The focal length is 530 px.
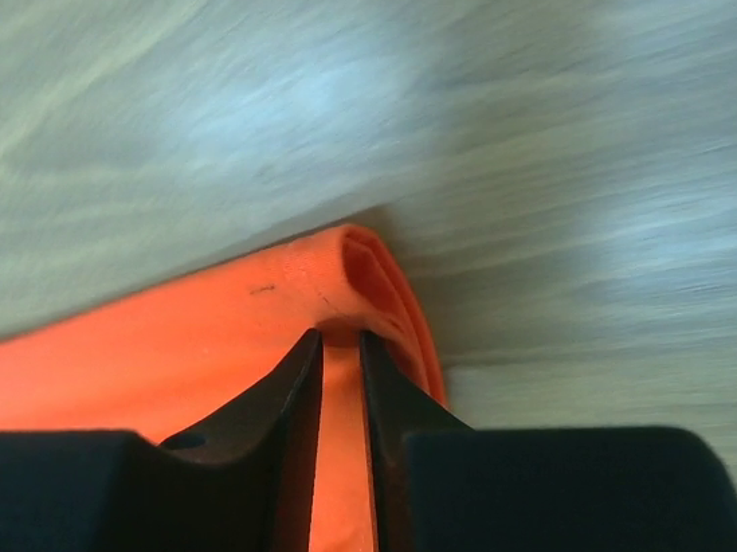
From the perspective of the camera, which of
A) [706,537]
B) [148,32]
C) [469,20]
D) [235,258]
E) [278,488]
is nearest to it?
[706,537]

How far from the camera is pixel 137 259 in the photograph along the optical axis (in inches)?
6.49

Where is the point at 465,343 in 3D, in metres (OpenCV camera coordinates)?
(0.026, 0.018, 0.146)

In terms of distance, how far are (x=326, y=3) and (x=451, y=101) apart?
0.118 feet

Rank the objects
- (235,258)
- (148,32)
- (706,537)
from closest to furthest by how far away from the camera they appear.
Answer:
(706,537) → (148,32) → (235,258)

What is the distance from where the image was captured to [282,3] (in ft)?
0.399

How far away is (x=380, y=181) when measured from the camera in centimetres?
13.3

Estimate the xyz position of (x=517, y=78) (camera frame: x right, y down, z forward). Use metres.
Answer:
(0.032, -0.043, 0.115)

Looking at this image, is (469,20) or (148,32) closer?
(469,20)

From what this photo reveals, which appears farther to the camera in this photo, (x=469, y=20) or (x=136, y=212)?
(x=136, y=212)

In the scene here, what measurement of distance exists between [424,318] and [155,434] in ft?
0.361

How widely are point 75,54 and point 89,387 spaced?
0.366 ft

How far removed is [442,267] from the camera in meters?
0.139

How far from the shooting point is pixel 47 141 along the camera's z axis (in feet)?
0.512

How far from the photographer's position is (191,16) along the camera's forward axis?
129mm

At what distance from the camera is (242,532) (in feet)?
0.188

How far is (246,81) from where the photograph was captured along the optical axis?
0.132m

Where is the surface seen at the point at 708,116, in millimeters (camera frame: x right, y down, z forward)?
(70, -33, 109)

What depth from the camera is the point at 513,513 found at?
0.032 m

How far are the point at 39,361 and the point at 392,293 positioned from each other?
13.9cm

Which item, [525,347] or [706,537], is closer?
[706,537]

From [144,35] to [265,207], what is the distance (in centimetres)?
5.3

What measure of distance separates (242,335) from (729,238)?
12.7 cm
